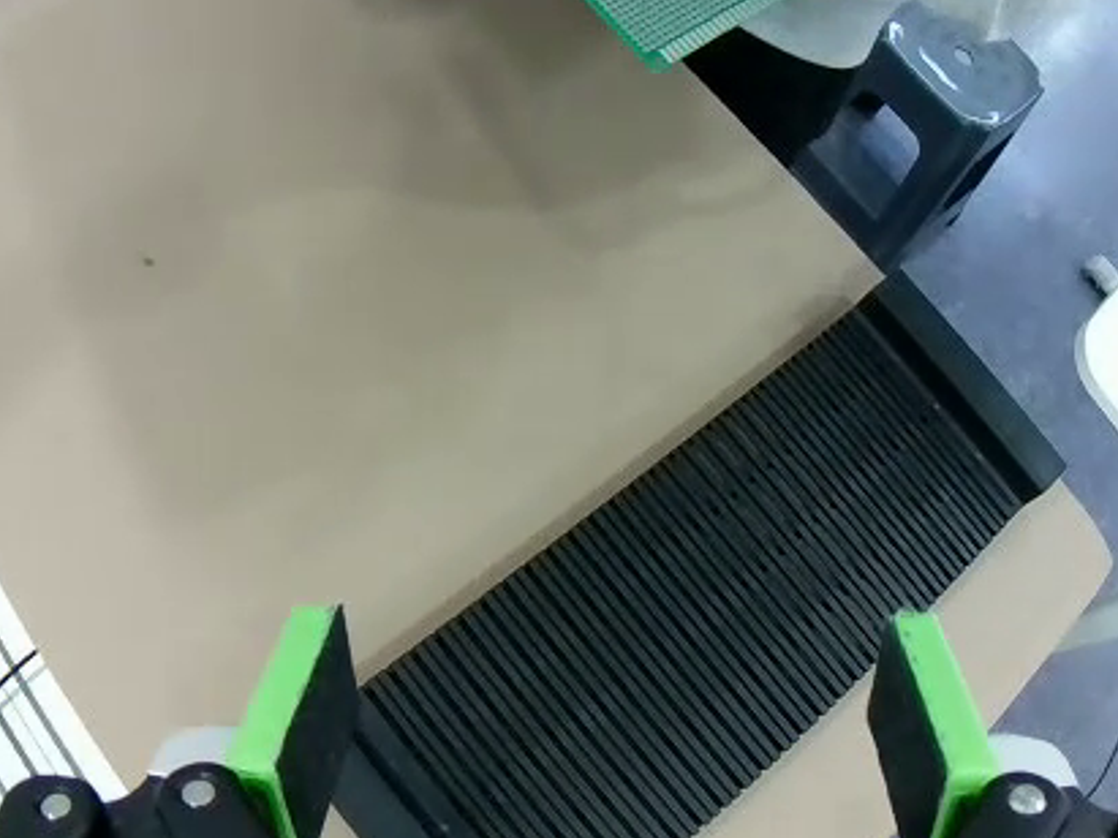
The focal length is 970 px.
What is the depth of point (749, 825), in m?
0.511
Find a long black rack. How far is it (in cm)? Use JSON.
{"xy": [719, 594], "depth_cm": 55.3}
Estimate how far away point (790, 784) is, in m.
0.525
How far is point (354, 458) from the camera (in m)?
0.560
